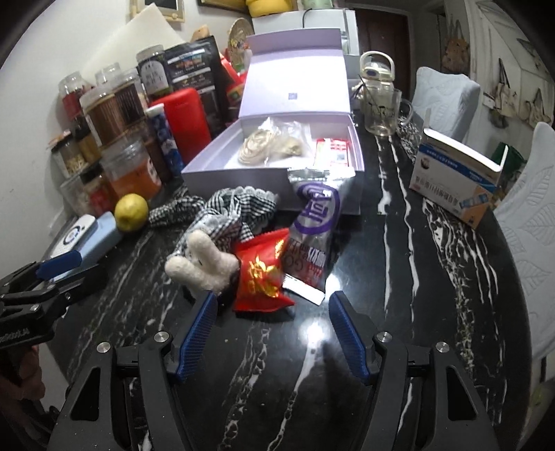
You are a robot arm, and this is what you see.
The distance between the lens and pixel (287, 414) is 11 centimeters.
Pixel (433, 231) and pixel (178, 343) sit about 26 centimeters from each other.
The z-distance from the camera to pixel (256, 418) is 11 centimeters.
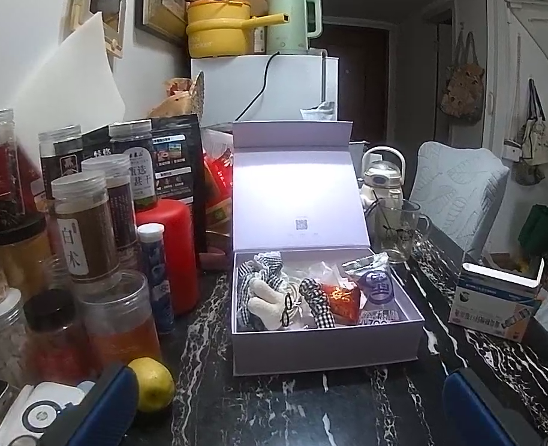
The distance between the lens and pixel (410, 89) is 348 centimeters.
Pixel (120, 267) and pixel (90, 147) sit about 19 centimeters from each other.
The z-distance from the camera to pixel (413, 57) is 333 centimeters.
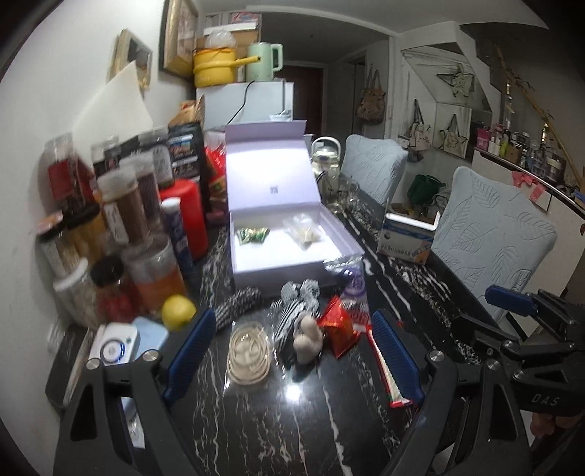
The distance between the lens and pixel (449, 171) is 186 centimeters.
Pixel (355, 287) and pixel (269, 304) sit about 14 centimeters from each other.
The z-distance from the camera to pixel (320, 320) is 28 centimeters.
